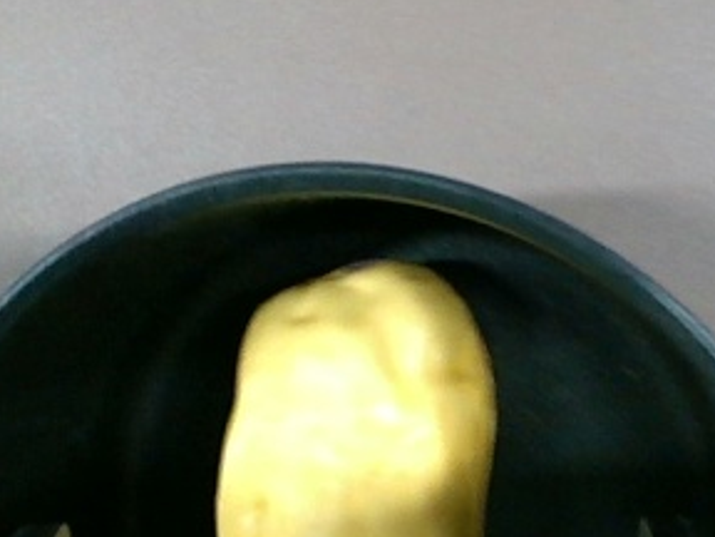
In camera coordinates, the surface at (152, 336) has a depth of 0.22 meters.
In camera coordinates, the surface at (145, 68) has a depth of 0.26 meters.
In camera coordinates, the surface at (264, 110) has a depth of 0.25 meters.
In camera coordinates, the surface at (219, 85) has a depth of 0.25 meters.
